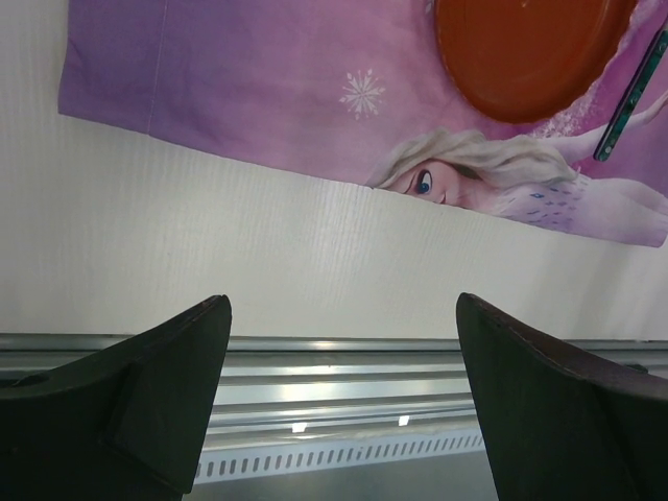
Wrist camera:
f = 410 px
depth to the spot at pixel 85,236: 0.27 m
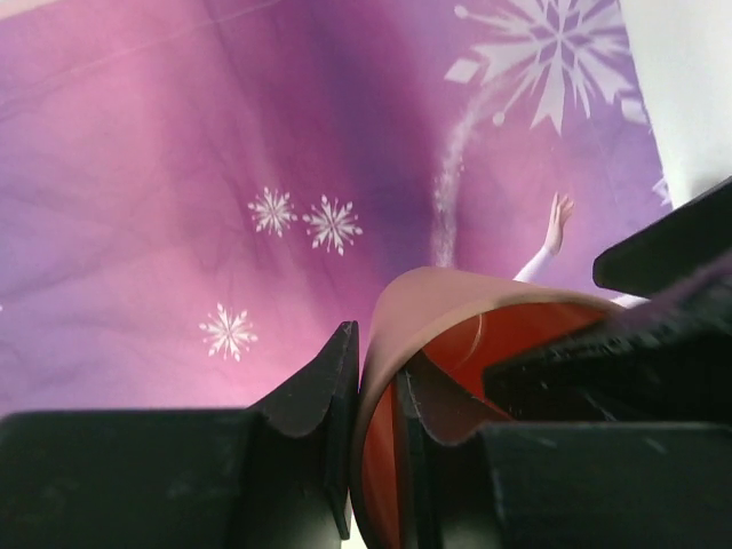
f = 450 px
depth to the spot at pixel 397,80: 0.33 m
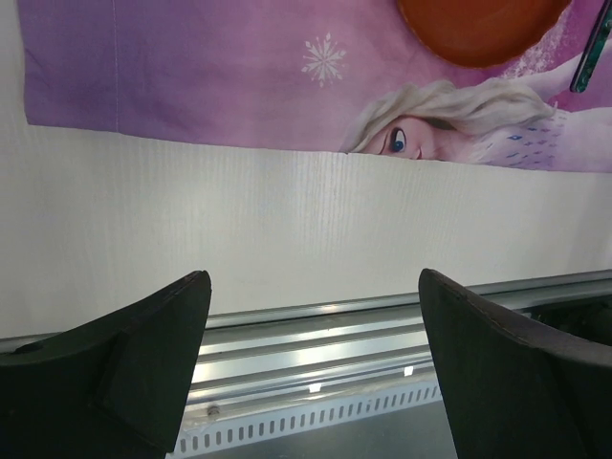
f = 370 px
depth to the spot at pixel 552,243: 0.42 m
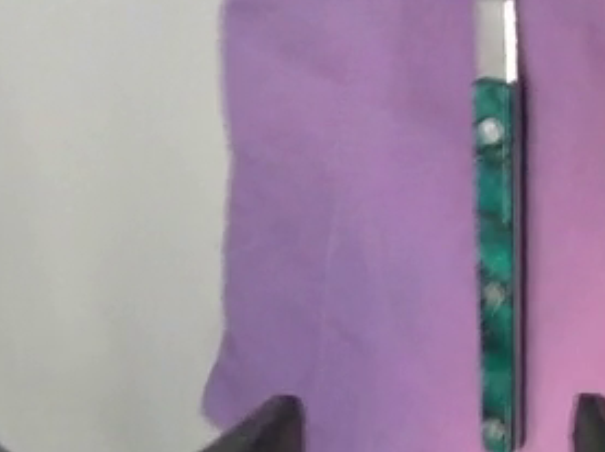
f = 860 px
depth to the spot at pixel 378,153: 0.25 m
